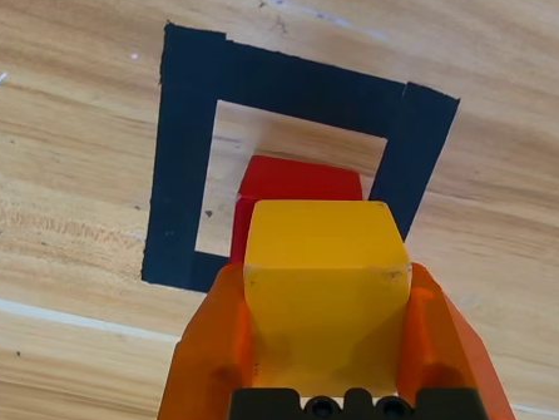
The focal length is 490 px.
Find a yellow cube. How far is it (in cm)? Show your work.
Location: (325, 265)
Endpoints: (246, 298), (407, 298)
Span in pixels = 407 - 246 = 161 px
Actual span ~ 4.0 cm
Distance = focal length * actual span / span in pixels = 490 * 4.0 / 161 = 12.2 cm
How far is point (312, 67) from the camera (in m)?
0.166
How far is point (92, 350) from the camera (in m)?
0.230
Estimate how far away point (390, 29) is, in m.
0.160
